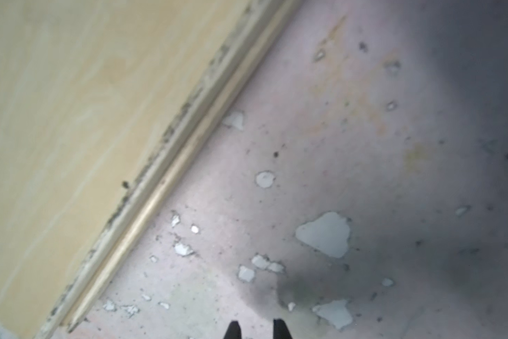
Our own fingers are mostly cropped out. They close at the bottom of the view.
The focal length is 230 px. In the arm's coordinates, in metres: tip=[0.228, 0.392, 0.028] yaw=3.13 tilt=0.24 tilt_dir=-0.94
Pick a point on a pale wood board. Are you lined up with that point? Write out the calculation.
Pale wood board: pixel (59, 72)
Where the gripper would land: (256, 308)
Error right in the image ≈ -0.057 m
Error up in the image ≈ 0.089 m
Image right, in the arm's axes = (cos(yaw), sin(yaw)) = (cos(3.13), sin(3.13)) = (-1.000, 0.012)
Image up, in the arm's axes = (-sin(yaw), cos(yaw)) = (-0.012, -1.000)
Move = error right · image right + error up · image up = -0.057 · (-1.000, 0.012) + 0.089 · (-0.012, -1.000) = (0.056, -0.090) m
New position = tip + move = (0.228, 0.392) + (0.056, -0.090) = (0.284, 0.302) m
Distance to move = √(0.056² + (-0.090)²) = 0.106 m
Lined up (within 0.02 m)? 0.106 ≥ 0.02, so no
